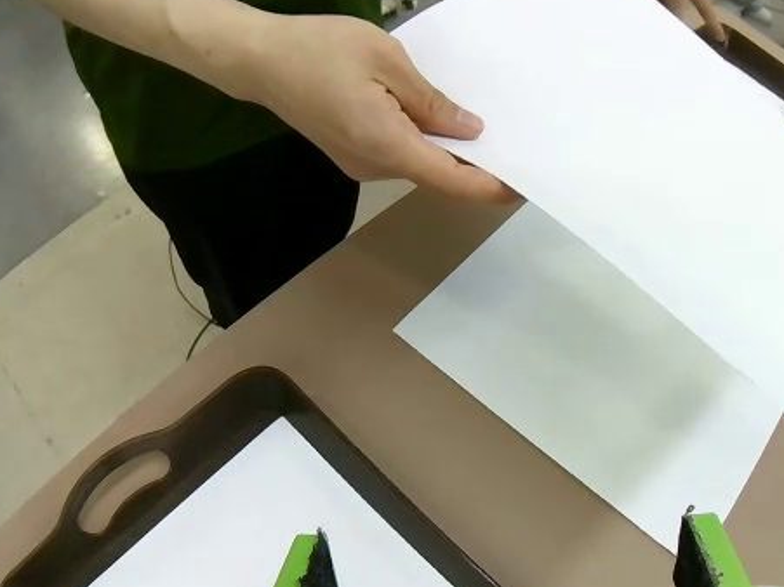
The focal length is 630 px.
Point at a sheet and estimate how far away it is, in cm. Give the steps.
Location: (536, 325)
Opposite edges: (462, 266), (741, 489)
Span in pixels = √((741 − 462)² + (489 − 266)²) = 357 px
Physical span ≈ 29.5 cm
Distance = focal length × physical span ÷ span in pixels = 630 × 29.5 ÷ 357 = 52.1 cm
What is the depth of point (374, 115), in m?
0.278
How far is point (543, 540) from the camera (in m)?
0.429
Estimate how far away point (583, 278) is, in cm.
53.1
